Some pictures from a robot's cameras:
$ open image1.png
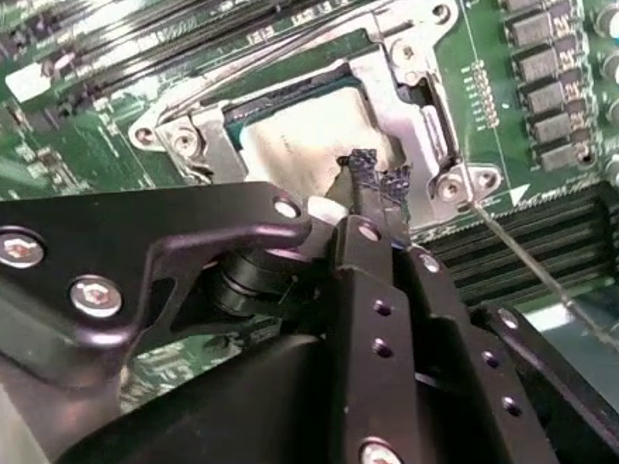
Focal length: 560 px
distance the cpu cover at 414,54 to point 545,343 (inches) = 3
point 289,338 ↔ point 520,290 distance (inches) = 6
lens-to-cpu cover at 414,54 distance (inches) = 6
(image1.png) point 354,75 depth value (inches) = 6
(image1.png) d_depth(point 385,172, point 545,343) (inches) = 2
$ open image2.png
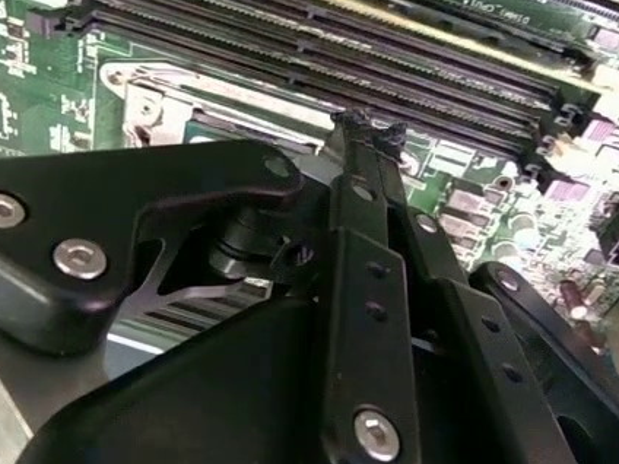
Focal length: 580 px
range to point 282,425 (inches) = 3
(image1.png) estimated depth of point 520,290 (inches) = 8
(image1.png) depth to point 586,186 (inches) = 7
